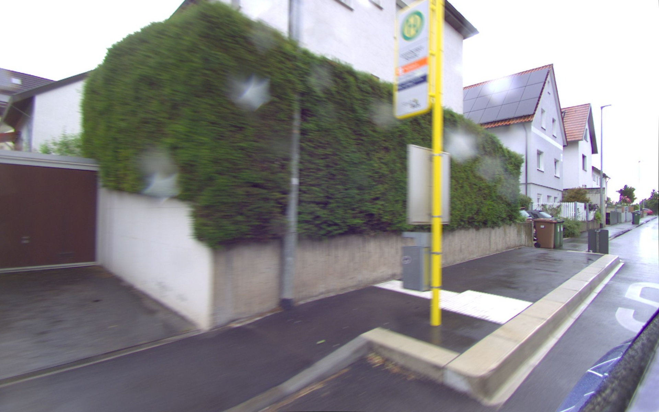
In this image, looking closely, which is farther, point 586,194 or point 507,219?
point 586,194

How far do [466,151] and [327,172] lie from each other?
14.1 feet

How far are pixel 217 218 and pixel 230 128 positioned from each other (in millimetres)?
955

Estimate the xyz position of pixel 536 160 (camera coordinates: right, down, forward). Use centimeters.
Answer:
(1265, -236, 2034)

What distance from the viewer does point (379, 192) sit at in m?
5.53

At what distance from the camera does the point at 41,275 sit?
6.34m

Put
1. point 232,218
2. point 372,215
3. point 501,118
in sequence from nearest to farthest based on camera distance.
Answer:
point 232,218 → point 372,215 → point 501,118

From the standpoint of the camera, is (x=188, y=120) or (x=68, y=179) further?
(x=68, y=179)

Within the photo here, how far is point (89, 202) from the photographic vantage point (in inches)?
303

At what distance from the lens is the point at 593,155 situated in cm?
3281

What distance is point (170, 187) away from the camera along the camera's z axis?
4.33m

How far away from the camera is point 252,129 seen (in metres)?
3.87

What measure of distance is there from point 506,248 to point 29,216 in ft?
39.2

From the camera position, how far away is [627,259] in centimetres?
971

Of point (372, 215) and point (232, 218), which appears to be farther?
point (372, 215)

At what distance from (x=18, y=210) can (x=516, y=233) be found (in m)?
12.9

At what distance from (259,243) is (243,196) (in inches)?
26.6

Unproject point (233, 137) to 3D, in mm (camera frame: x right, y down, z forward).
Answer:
(-1002, -680, 3729)

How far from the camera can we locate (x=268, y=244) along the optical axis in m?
4.31

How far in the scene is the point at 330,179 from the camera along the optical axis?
15.7ft

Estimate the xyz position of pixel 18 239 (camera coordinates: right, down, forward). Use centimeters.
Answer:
(-614, 71, 681)

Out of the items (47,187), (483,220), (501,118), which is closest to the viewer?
(47,187)

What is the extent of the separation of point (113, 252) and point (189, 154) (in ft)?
14.2
